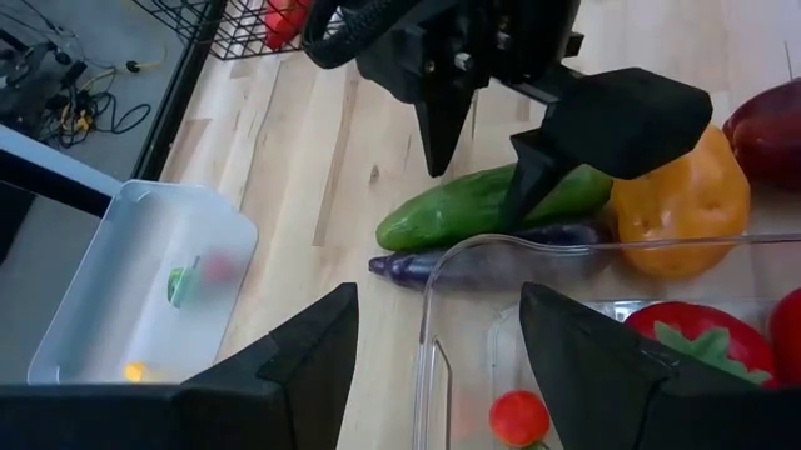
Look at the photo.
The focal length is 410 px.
How far should I advance the hand so its fingertips are level with the orange pepper at (x=682, y=201)? Answer: 10.4 centimetres
Before grasping the orange pepper at (x=682, y=201), should you move the gripper right? Answer: yes
Side of the green cucumber at (x=482, y=206) with respect to the end effector: left or right? Answer: right
Report the distance the green cucumber at (x=482, y=206) lies ahead of the fingertips along the gripper's heading. Answer: 16.4 centimetres
